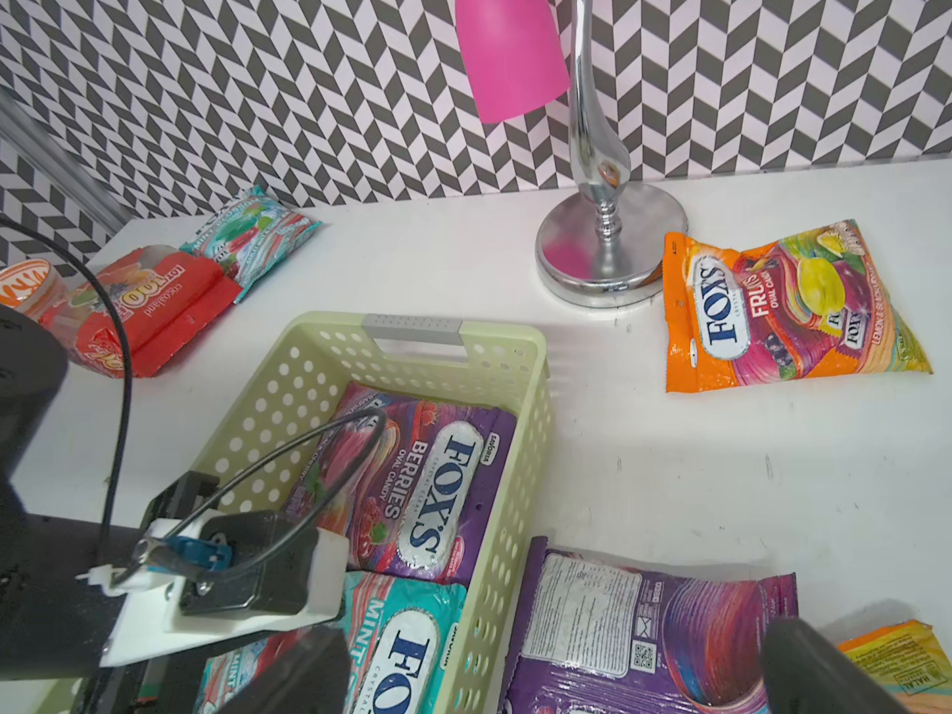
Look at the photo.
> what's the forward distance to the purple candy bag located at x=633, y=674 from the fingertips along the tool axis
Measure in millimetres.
83
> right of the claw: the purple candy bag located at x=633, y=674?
Yes
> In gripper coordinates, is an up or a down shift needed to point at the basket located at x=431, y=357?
down
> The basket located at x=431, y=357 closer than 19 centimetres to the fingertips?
No
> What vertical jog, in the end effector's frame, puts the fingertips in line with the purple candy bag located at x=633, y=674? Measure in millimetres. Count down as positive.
143
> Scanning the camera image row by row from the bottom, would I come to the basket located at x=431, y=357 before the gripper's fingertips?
No
